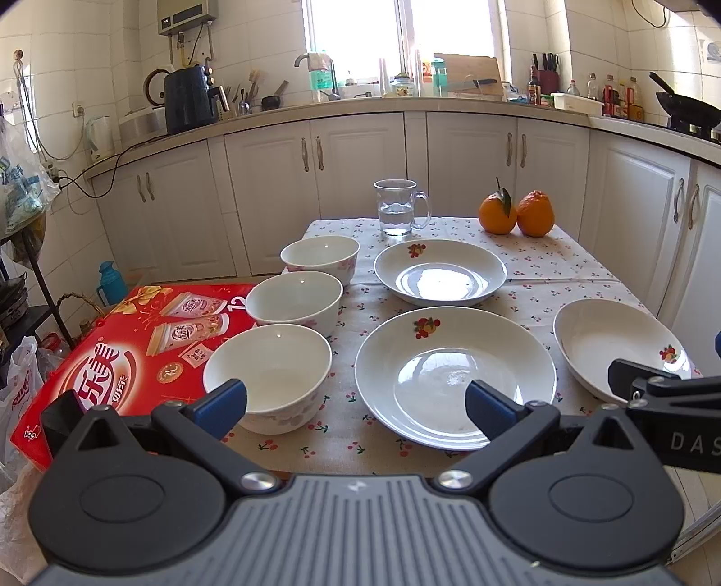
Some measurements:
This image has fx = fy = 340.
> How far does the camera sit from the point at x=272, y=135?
1.209 m
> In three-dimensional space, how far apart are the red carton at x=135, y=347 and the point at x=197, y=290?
0.167 m
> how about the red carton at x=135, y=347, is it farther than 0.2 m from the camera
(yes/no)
Yes
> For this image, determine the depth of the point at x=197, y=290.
0.559 m
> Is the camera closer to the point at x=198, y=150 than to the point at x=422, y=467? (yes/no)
No
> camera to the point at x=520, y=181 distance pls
1.238 m
